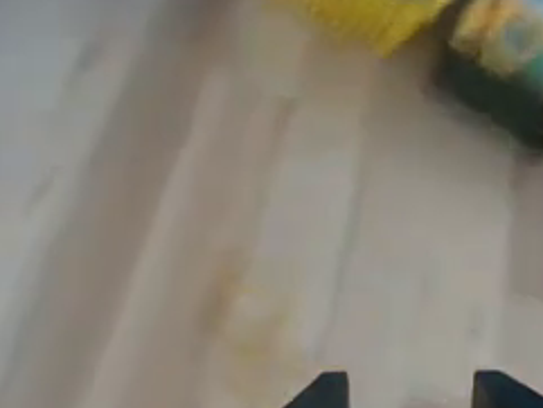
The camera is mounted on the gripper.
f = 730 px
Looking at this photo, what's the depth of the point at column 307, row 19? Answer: 17.6 in.
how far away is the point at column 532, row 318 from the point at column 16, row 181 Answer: 10.5 in.
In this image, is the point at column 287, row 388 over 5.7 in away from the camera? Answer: Yes.
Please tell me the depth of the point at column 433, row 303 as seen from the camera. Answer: 14.5 in.
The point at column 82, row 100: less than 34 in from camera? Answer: Yes.
